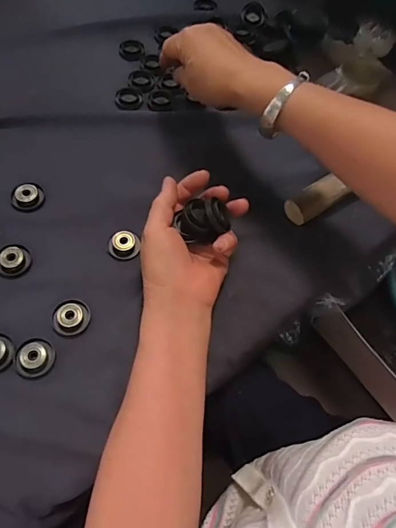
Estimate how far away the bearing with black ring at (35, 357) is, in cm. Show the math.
Edge pixels: (15, 359), (55, 359)
Physical size ≈ 3.4 cm
Size in the image = 55 − 15 = 40 px
Focal length ≈ 410 px
Distance from the camera = focal length × physical size / size in the image = 410 × 3.4 / 40 = 34.9 cm
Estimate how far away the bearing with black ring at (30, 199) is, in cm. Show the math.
Edge pixels: (10, 197), (45, 197)
Physical size ≈ 3.5 cm
Size in the image = 45 − 10 = 35 px
Distance from the camera = focal length × physical size / size in the image = 410 × 3.5 / 35 = 41.0 cm
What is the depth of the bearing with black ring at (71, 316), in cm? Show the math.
Edge pixels: (52, 318), (90, 318)
Physical size ≈ 3.4 cm
Size in the image = 90 − 52 = 38 px
Distance from the camera = focal length × physical size / size in the image = 410 × 3.4 / 38 = 36.7 cm
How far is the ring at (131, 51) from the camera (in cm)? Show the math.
Edge pixels: (118, 50), (144, 50)
Physical size ≈ 3.4 cm
Size in the image = 144 − 118 = 26 px
Distance from the camera = focal length × physical size / size in the image = 410 × 3.4 / 26 = 53.6 cm
